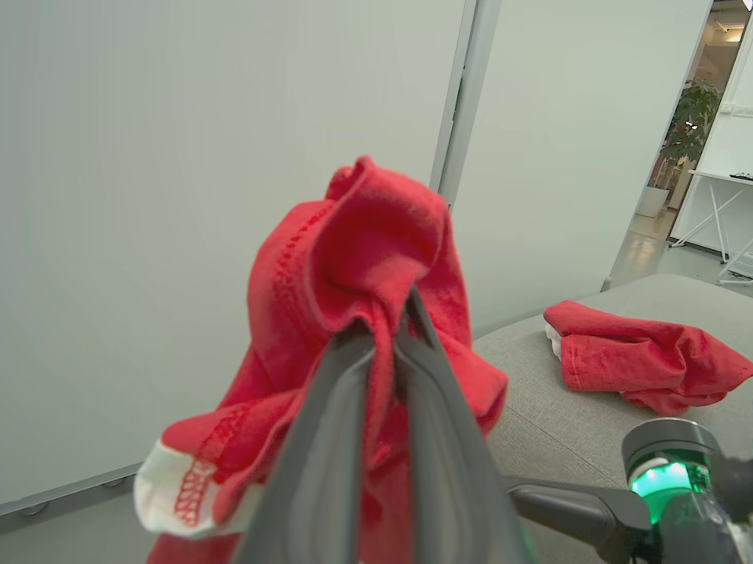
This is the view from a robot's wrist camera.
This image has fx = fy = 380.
Width of the cloth seen at [656, 361] please. Measure in millimetres. A rough figure will do. -> The breadth of the cloth seen at [656, 361] is about 99 mm.
Depth estimate for the cloth seen at [656, 361], please. Measure in millimetres. A rough figure will do. -> The cloth seen at [656, 361] appears at a camera distance of 418 mm.
